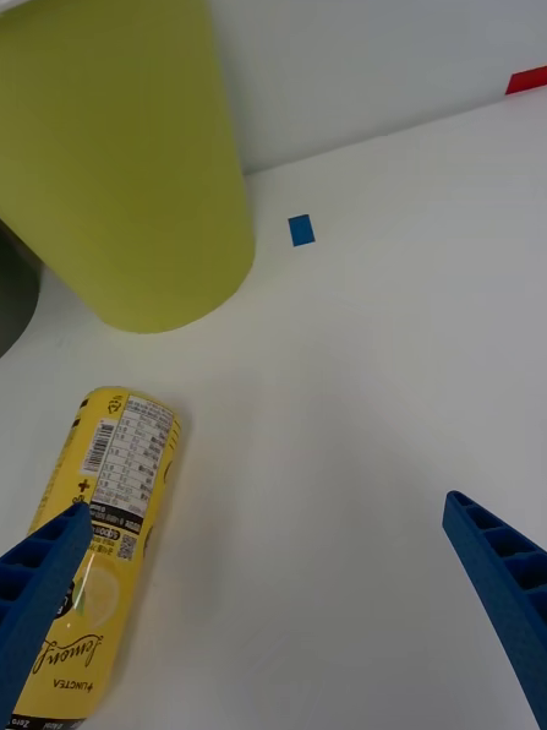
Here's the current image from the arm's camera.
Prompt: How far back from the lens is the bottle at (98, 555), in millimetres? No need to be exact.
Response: 236mm.

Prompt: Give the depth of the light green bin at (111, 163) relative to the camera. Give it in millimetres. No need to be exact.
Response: 258mm.

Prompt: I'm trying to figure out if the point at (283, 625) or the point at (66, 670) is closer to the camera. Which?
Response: The point at (66, 670).

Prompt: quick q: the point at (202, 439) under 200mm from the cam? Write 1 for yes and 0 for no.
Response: 0

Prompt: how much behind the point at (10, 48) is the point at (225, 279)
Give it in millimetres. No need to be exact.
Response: 180mm.

